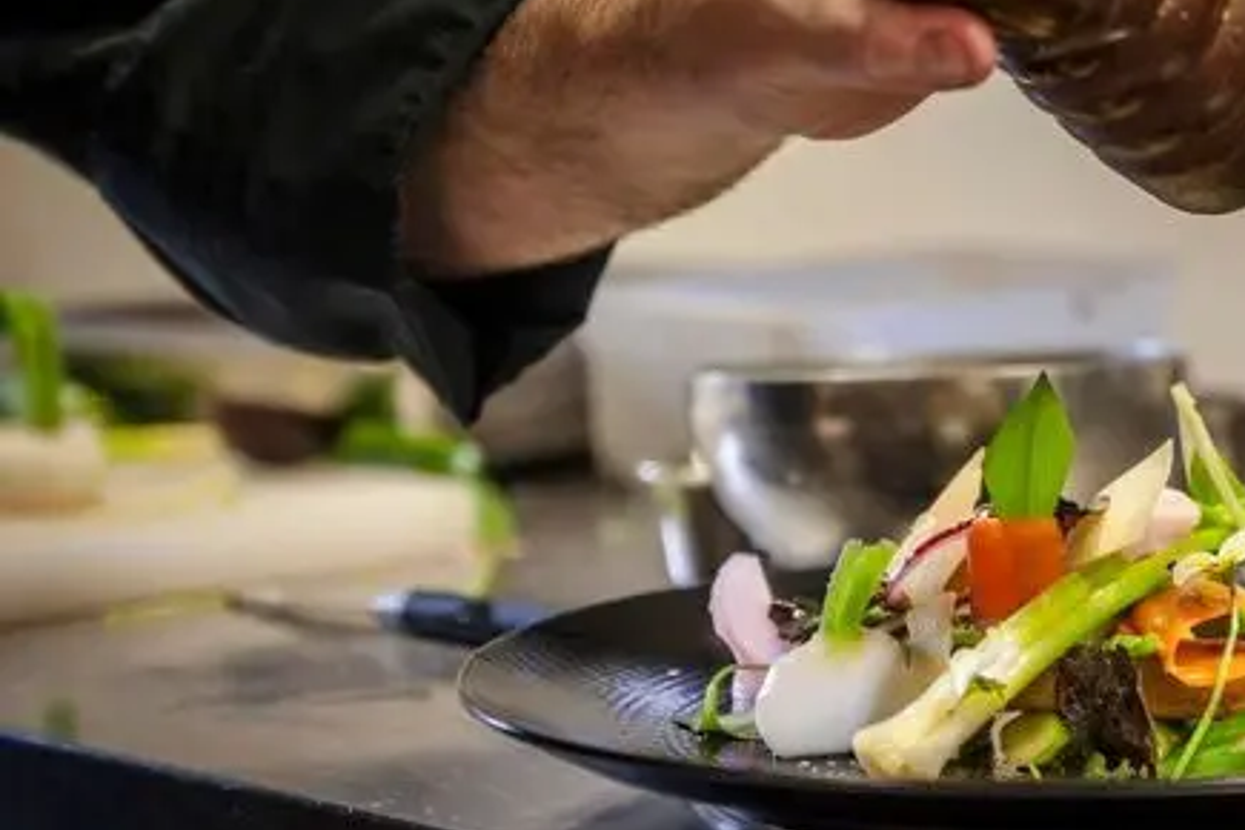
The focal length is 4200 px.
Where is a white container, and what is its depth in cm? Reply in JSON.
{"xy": [840, 327], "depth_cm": 192.5}
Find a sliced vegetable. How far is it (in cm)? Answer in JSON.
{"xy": [1006, 665], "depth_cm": 105.8}
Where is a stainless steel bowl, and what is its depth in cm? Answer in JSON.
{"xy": [902, 436], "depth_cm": 146.4}
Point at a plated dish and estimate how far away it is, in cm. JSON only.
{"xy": [1057, 631], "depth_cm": 106.9}
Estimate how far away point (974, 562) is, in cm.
111.2
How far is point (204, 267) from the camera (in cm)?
145.8
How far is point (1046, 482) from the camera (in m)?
1.122
